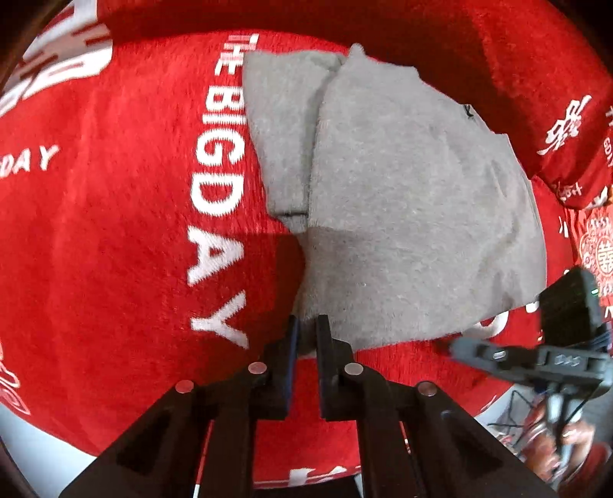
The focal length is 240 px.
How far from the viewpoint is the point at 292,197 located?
13.8cm

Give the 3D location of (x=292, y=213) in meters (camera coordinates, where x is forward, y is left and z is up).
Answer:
(0.140, 0.010, 0.028)

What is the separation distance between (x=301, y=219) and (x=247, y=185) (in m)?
0.042

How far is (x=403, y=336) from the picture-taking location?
0.151m

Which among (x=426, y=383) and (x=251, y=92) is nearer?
(x=426, y=383)

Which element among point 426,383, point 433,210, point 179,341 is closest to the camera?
point 426,383

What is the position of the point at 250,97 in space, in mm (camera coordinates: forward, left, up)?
(138, 43, 118)

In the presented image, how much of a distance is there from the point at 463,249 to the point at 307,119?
0.537ft

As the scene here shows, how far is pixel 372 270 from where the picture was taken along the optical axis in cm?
14.2

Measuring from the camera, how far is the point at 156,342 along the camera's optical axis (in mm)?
121

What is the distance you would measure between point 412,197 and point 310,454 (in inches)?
8.45

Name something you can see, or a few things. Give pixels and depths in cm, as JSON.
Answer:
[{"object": "red blanket", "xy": [115, 230], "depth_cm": 12.1}, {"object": "grey garment", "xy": [402, 199], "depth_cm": 15.1}]

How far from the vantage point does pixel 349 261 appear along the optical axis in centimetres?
13.8

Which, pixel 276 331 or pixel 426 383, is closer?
pixel 426 383

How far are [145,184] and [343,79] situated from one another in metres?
0.176

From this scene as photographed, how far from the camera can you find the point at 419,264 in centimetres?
15.4

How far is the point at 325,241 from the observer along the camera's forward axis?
136 mm

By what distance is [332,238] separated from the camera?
0.137 metres
